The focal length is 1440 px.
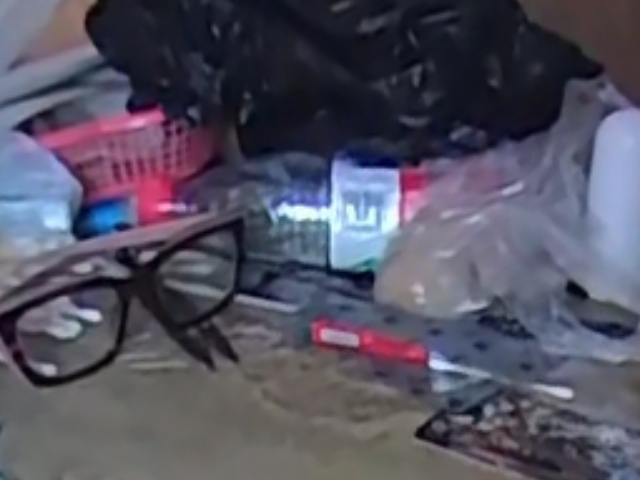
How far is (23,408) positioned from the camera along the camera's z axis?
2.132ft

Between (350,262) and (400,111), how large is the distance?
0.093 m

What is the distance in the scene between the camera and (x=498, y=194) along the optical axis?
28.25 inches

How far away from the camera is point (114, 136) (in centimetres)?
79.5

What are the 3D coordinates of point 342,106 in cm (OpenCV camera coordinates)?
(1.2, -6.8, 74.8)

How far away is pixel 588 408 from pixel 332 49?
0.721 feet

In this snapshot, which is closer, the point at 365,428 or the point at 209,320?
the point at 365,428

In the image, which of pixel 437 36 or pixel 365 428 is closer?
pixel 365 428

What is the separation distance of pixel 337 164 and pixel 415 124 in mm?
49

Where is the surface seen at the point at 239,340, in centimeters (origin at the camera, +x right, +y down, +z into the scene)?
(-3.9, 5.0, 71.1)

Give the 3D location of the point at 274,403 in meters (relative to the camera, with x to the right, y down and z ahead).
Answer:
(-0.021, 0.075, 0.657)

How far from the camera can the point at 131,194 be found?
0.793 meters

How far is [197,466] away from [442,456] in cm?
10.5

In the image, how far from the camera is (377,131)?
74.0 centimetres

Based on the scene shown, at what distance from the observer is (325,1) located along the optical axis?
0.737 m

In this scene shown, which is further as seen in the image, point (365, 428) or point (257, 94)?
point (257, 94)

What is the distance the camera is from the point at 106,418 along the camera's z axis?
64.5 cm

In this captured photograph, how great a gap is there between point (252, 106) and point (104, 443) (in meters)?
0.218

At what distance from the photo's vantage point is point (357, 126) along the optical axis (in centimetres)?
74.8

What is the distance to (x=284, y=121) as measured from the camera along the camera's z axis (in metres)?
0.759

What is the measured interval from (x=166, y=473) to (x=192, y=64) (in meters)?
0.241
